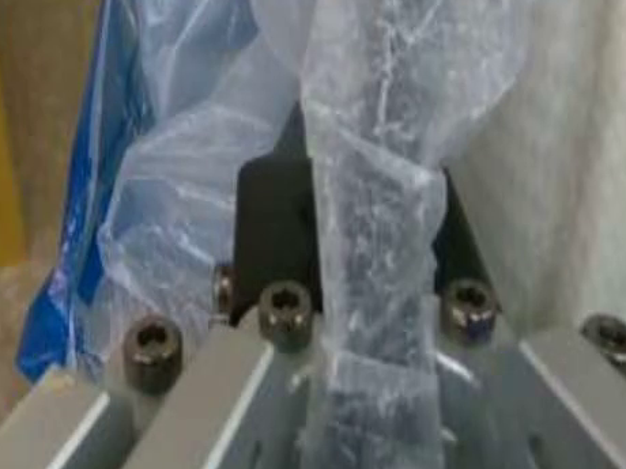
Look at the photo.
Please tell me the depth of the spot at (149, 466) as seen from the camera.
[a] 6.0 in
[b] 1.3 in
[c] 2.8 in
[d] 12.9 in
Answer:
c
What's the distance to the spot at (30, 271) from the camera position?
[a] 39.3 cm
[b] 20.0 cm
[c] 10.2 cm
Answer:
a
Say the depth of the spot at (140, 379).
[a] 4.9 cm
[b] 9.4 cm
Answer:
b
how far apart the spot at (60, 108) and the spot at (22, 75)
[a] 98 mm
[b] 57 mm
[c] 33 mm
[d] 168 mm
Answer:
c
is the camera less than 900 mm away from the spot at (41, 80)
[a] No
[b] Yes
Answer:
b
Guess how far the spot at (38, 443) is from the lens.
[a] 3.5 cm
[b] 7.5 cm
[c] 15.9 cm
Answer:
b
